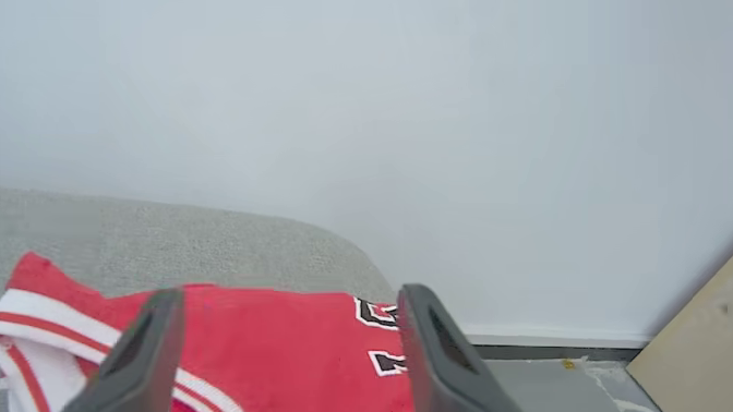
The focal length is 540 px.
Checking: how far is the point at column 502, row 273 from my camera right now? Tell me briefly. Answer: Depth: 31.8 in.
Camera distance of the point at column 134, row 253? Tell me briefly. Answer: Looks like 13.4 in.
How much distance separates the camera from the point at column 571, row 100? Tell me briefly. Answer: Around 27.1 in.
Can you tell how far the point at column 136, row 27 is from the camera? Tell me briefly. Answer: I'd estimate 18.7 in.
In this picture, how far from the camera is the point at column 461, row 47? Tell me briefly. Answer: About 23.6 in.
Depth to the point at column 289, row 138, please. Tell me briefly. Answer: 22.9 in or so.
